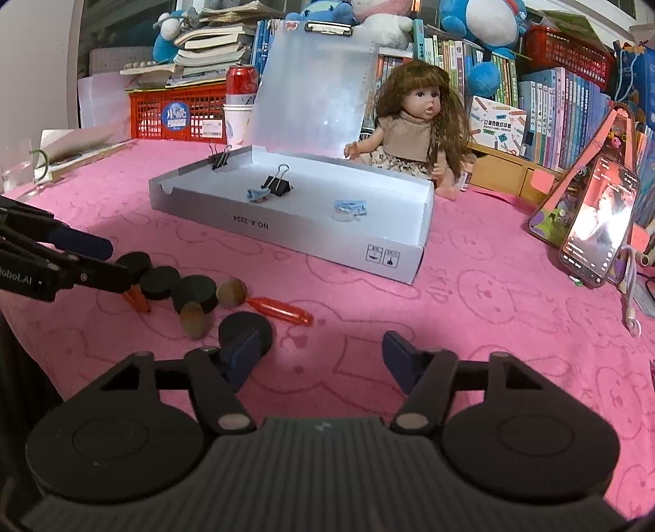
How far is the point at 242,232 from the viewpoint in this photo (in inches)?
10.98

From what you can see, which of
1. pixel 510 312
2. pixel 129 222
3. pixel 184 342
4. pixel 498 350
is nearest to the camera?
pixel 184 342

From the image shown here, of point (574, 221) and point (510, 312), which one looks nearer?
point (510, 312)

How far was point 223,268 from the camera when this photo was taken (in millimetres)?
238

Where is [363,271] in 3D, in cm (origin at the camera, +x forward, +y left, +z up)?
(25.5, -3.3, -0.9)

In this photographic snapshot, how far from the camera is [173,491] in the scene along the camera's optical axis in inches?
1.35

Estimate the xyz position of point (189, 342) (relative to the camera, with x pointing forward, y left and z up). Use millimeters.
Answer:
(169, 82, -50)

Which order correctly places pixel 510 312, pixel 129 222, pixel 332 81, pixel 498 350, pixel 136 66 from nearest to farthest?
pixel 498 350 < pixel 510 312 < pixel 129 222 < pixel 332 81 < pixel 136 66

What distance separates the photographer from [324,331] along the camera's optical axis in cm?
19.4

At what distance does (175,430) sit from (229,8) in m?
0.75

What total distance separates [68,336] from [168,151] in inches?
20.82

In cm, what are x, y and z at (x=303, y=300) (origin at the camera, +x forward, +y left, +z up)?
(21.7, 1.5, -2.8)

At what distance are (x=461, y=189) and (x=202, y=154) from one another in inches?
19.77

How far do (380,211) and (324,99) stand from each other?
0.31 m

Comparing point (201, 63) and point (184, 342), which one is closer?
point (184, 342)

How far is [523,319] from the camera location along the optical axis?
221 millimetres

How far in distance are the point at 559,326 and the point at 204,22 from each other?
941 millimetres

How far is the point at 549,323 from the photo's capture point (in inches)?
8.52

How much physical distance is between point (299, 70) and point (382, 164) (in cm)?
25.8

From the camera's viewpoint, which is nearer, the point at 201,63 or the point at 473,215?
the point at 473,215

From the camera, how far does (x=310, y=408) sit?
145 mm

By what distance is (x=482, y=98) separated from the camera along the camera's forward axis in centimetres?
46.9

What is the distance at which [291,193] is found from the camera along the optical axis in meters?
0.38
